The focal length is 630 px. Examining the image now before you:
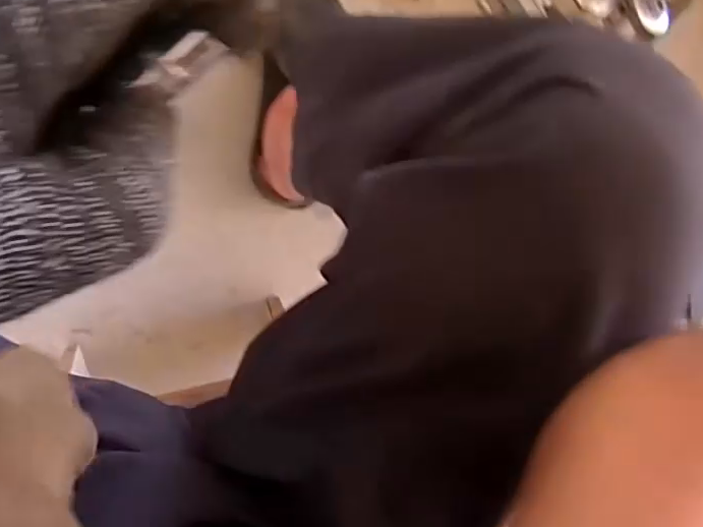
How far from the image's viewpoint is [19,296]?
106 mm

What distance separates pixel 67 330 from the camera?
0.65m

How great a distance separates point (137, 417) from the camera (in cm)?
36.9

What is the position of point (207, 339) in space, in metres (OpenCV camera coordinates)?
(-0.165, 0.089, 0.707)

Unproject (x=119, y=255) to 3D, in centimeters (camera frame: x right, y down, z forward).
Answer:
(-4.6, -0.2, 11.9)

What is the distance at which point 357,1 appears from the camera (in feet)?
2.15

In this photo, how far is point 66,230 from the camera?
0.354ft

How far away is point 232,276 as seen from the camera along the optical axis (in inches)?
27.61

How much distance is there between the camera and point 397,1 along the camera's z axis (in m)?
0.66

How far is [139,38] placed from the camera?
0.14m

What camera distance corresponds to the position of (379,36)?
1.354 feet
